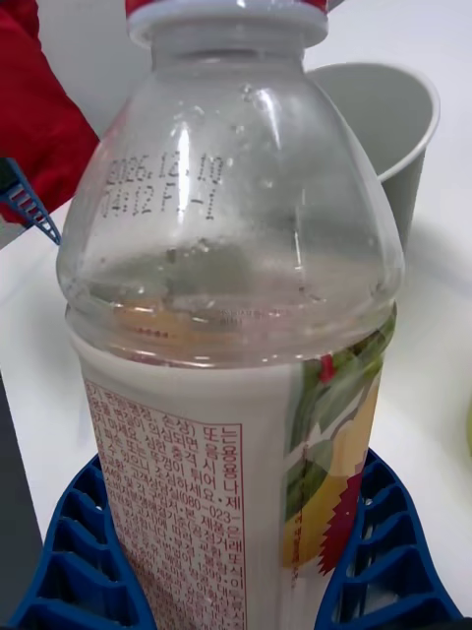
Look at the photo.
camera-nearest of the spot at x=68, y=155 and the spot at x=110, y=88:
The spot at x=68, y=155
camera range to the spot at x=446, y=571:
327 millimetres
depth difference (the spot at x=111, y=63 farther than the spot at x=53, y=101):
335 millimetres
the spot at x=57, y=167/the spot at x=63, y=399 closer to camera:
The spot at x=63, y=399
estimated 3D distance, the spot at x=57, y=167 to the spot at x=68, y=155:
46 millimetres
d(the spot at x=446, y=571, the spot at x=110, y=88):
1604 millimetres
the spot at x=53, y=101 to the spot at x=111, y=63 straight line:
467 millimetres
